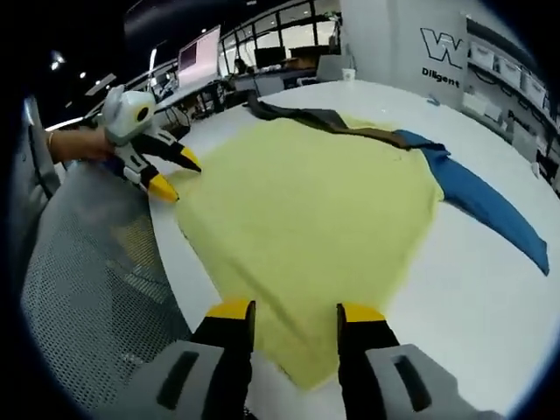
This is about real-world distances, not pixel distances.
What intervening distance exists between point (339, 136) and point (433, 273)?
256 millimetres

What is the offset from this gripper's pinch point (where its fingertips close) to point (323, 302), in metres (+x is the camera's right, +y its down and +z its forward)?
(0.013, 0.007, 0.000)

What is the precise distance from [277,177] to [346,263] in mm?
142

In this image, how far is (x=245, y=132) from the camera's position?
0.36 m

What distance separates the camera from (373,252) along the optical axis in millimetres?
148

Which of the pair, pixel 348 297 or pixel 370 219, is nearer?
pixel 348 297

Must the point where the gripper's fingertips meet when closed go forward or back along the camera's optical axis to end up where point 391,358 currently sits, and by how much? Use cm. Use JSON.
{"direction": "back", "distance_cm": 8.2}

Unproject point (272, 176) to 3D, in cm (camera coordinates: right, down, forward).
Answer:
(-2.3, -5.6, 23.8)

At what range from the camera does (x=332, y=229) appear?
0.17m

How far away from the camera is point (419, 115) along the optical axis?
1.302ft

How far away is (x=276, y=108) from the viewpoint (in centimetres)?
42.1

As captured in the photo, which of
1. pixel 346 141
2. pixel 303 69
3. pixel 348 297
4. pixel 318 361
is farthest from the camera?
pixel 303 69

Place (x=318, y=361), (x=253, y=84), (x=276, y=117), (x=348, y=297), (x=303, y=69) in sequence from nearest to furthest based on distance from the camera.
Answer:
1. (x=318, y=361)
2. (x=348, y=297)
3. (x=276, y=117)
4. (x=303, y=69)
5. (x=253, y=84)

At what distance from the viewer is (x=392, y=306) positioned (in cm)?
11.7

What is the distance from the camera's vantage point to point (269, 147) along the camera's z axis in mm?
293

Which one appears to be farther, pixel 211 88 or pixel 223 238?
pixel 211 88

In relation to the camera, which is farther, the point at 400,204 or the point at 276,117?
the point at 276,117

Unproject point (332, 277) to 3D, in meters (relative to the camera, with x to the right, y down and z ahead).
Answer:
(0.034, 0.047, 0.140)

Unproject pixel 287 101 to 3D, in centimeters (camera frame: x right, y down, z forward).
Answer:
(-0.9, -37.8, 51.2)

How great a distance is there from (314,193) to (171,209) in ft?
0.67

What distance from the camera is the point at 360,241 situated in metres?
0.16

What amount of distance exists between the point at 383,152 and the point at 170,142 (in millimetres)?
342

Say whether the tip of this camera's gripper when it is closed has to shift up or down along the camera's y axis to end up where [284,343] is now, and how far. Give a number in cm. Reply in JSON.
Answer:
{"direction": "down", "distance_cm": 3.4}

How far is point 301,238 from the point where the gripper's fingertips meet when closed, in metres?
0.06

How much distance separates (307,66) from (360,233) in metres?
2.48

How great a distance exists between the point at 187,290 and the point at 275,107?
47.3 cm

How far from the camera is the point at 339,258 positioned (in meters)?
0.15
